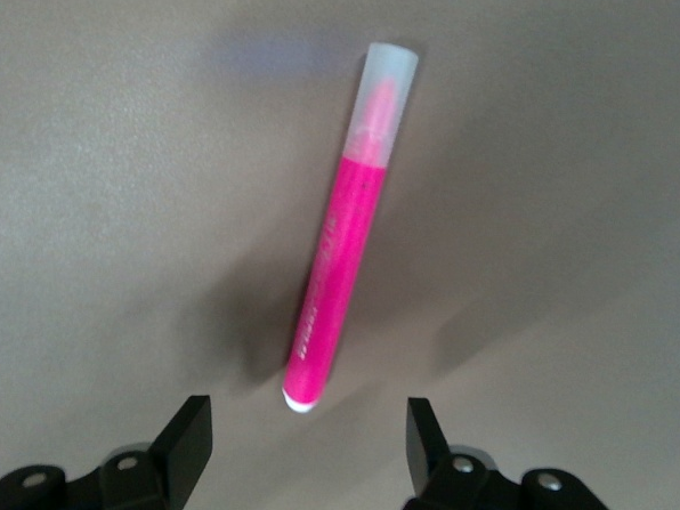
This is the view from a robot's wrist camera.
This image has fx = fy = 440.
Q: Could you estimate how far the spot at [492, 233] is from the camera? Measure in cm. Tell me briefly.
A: Around 16.6 cm.
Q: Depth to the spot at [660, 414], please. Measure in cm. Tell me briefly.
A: Maybe 20.3 cm.
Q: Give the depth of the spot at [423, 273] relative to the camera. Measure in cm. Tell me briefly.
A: Maybe 16.9 cm.
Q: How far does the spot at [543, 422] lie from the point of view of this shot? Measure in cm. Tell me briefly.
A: Roughly 19.9 cm from the viewpoint.
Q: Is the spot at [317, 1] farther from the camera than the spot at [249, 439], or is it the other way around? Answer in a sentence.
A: The spot at [249, 439] is farther.
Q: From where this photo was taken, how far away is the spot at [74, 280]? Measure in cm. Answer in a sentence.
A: It's 15.9 cm away.
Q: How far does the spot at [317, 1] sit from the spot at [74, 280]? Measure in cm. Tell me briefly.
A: Close to 12.7 cm.
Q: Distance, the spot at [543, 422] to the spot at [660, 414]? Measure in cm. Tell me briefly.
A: Close to 5.7 cm.
